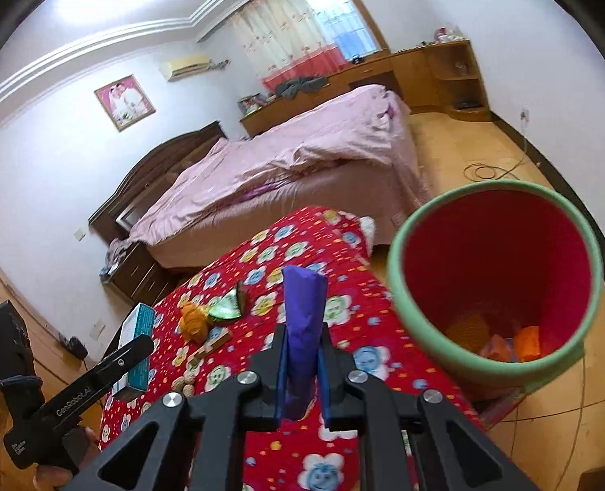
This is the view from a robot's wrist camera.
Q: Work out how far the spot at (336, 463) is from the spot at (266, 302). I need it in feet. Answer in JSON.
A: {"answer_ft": 0.7}
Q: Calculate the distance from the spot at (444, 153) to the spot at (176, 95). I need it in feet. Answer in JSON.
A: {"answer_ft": 9.9}
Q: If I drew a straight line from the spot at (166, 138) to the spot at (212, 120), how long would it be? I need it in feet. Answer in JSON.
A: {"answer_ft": 2.7}
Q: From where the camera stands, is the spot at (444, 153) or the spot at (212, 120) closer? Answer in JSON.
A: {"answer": "spot at (444, 153)"}
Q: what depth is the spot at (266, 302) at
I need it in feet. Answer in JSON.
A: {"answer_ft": 1.0}
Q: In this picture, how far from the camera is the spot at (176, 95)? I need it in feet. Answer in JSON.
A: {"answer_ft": 7.9}
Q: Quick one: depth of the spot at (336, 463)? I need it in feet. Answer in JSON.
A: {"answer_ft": 0.4}
